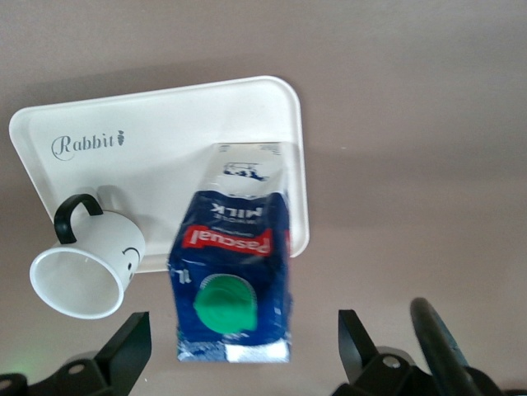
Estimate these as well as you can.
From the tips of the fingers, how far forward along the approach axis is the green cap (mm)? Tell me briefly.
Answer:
11 millimetres more.
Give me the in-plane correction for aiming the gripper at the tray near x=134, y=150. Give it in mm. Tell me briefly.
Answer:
Jog 131 millimetres left and 91 millimetres up.
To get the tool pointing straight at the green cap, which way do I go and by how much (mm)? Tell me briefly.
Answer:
11 millimetres left and 4 millimetres up, then it's aligned.
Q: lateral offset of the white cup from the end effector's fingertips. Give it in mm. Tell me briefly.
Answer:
For the white cup: 199 millimetres left.
